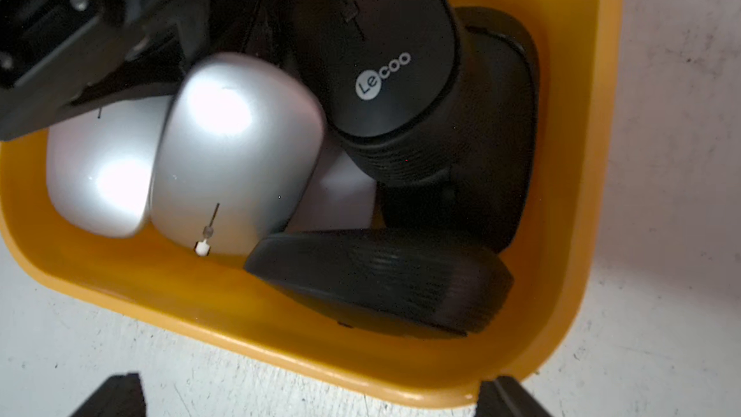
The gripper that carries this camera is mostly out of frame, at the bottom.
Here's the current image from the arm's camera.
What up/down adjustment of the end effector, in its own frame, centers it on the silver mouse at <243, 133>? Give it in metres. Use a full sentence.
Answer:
In the end effector's frame, the vertical correction needed to align with the silver mouse at <243, 133> is 0.024 metres up.
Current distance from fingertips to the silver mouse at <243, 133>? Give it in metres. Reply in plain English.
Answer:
Straight-line range from the fingertips to the silver mouse at <243, 133>: 0.092 metres.
